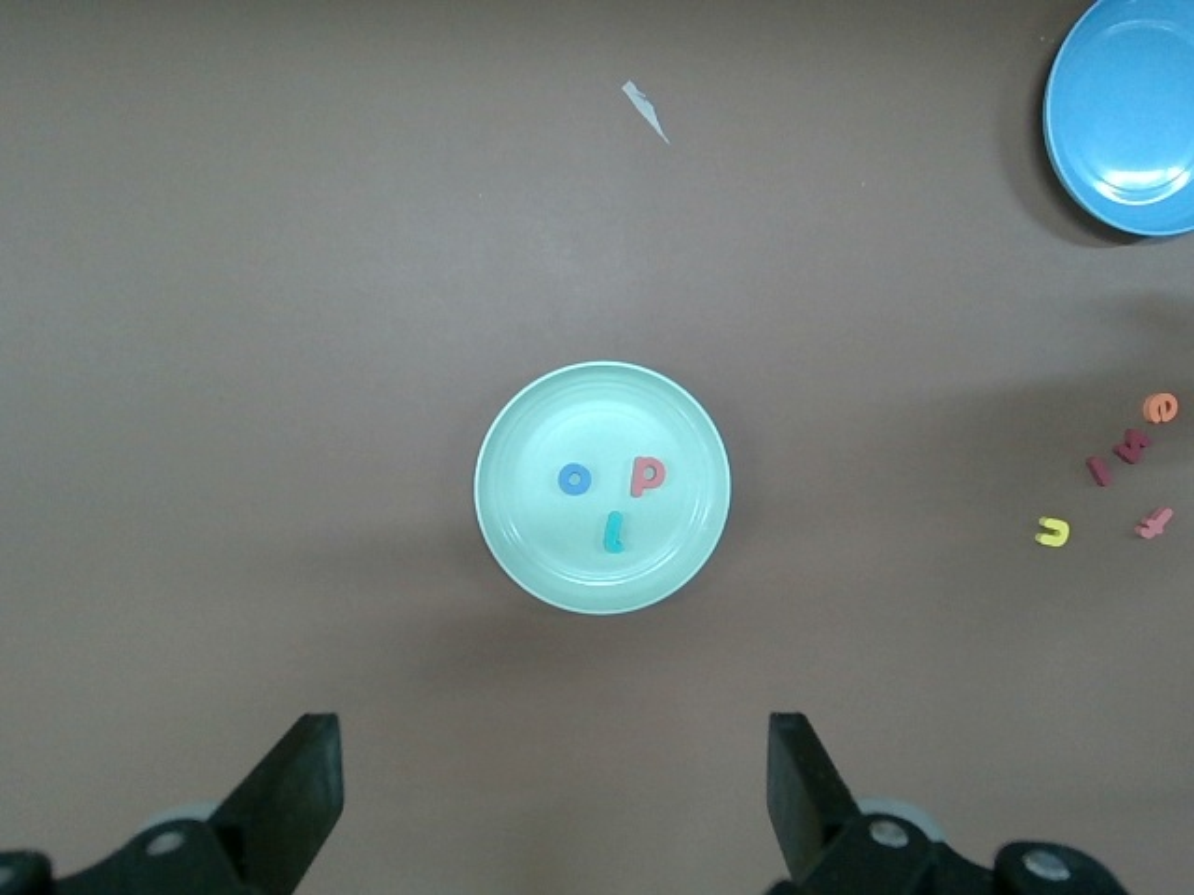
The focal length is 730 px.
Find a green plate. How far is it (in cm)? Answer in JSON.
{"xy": [603, 467], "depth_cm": 57.8}
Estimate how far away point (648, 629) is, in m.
0.600
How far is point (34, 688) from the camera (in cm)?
56.5
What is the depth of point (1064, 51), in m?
0.551
